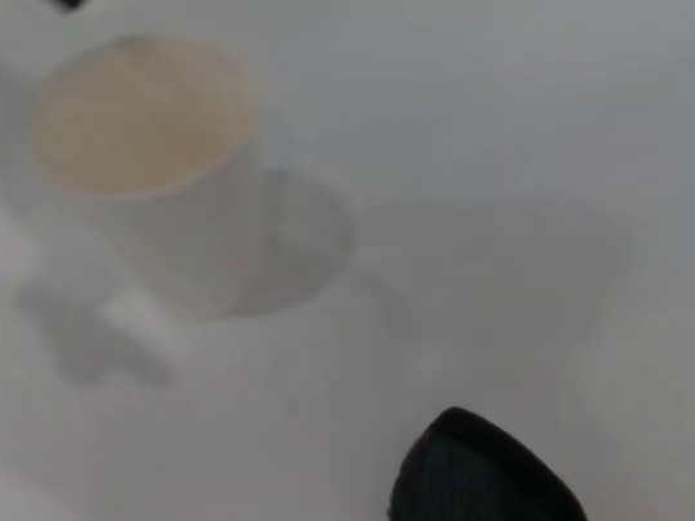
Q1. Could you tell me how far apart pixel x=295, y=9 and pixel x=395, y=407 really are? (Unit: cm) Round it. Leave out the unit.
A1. 23

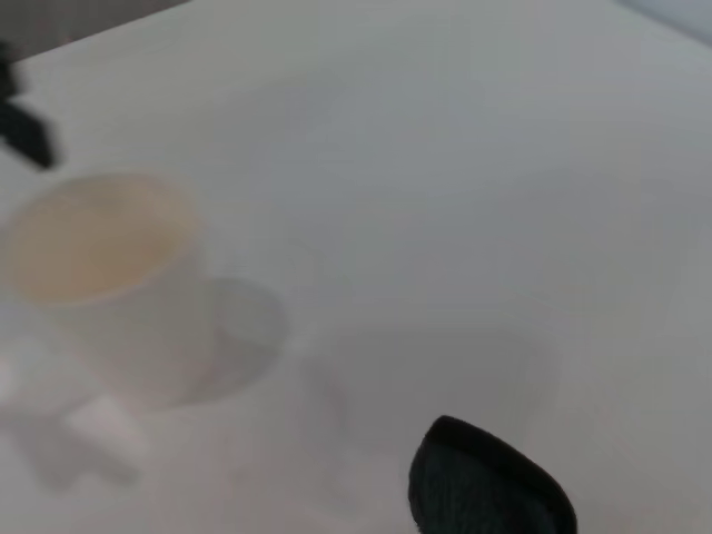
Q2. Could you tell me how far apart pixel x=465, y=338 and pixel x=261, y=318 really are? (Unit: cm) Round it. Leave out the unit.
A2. 10

